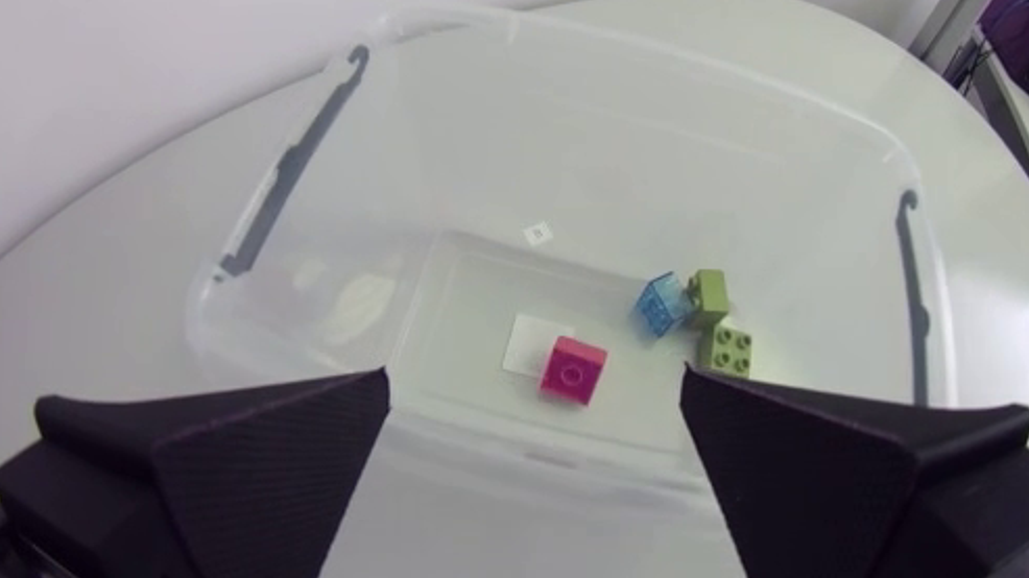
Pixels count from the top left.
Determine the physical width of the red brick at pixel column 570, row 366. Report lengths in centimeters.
3.2 cm
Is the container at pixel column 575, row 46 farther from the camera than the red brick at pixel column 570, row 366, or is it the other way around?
the red brick
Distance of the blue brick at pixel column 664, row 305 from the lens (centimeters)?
29.4 cm
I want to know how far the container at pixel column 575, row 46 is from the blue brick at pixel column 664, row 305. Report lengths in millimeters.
170 mm
